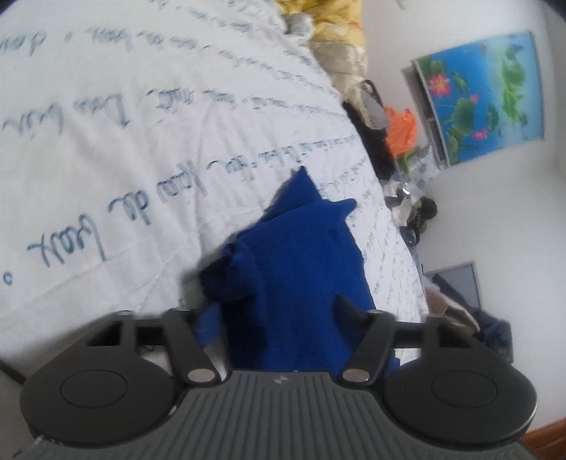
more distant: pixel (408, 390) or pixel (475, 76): pixel (475, 76)
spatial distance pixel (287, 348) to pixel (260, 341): 33 mm
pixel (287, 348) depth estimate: 189 mm
